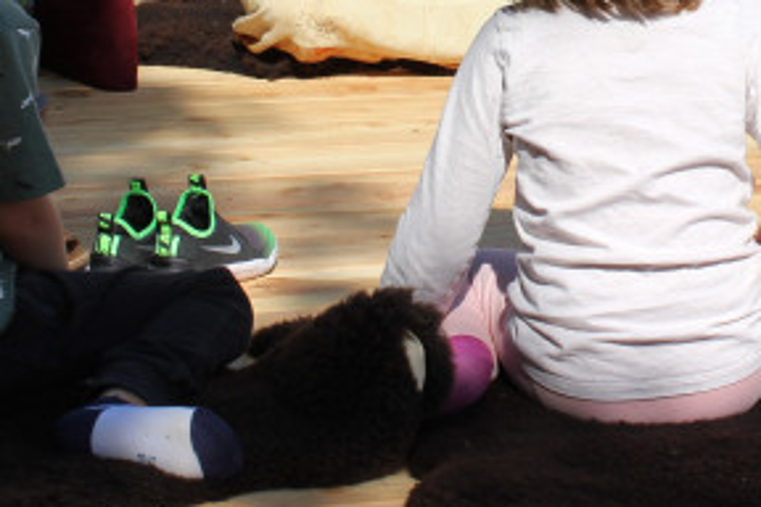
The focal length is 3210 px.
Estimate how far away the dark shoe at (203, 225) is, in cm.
320.0
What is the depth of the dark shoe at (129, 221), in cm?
318.2
